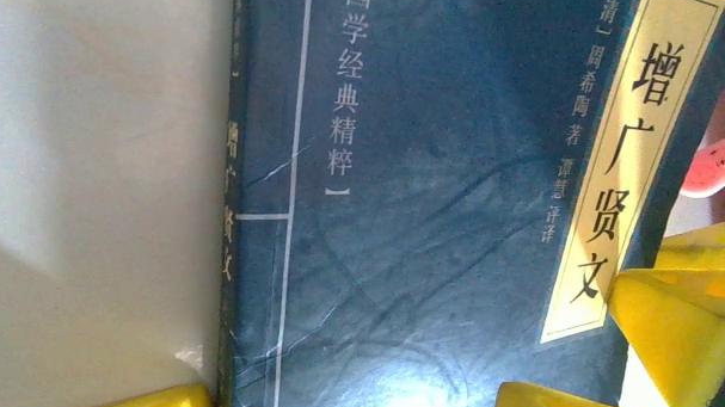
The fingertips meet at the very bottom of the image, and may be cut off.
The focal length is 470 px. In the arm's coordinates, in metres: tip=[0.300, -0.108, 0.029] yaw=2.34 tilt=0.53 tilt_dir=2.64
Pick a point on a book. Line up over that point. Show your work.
Book: pixel (466, 127)
Spot straight below the gripper: (343, 394)
Offset right in the picture ≈ 0.027 m
Offset up in the picture ≈ 0.053 m
Picture right, in the arm's axes = (cos(yaw), sin(yaw)) = (cos(2.34), sin(2.34)) = (-0.696, 0.718)
Picture up, in the arm's axes = (-sin(yaw), cos(yaw)) = (-0.718, -0.696)
Move = offset right × picture right + offset up × picture up = 0.027 × (-0.696, 0.718) + 0.053 × (-0.718, -0.696) = (-0.057, -0.018) m
Goal = tip + move = (0.300, -0.108) + (-0.057, -0.018) = (0.243, -0.126) m
Length of the move = √((-0.057)² + (-0.018)²) = 0.060 m
Lined up to begin with (within 0.02 m)? 0.060 ≥ 0.02, so no
